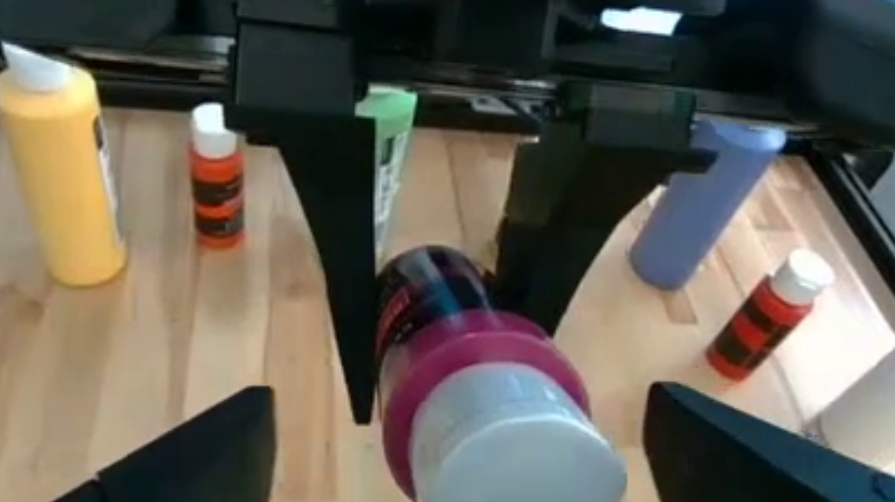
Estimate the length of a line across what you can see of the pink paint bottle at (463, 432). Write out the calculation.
Physical size ≈ 3.2 cm
Endpoints: (391, 469), (577, 376)
Apparent size = √((577 - 391)² + (469 - 376)²) = 208 px
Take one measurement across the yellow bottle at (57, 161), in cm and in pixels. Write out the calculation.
Physical size ≈ 4.8 cm
Endpoints: (19, 174), (106, 146)
Apparent size = √((106 - 19)² + (174 - 146)²) = 91 px
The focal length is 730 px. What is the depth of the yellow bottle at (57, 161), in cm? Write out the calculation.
Distance from the camera = focal length · physical size / apparent size = 730 · 4.8 / 91 = 38.5 cm
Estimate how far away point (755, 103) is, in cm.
15.3
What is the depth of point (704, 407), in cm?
9.5
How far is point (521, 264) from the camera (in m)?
0.173
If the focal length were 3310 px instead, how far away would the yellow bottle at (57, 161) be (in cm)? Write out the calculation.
Distance from the camera = focal length · physical size / apparent size = 3310 · 4.8 / 91 = 174.6 cm
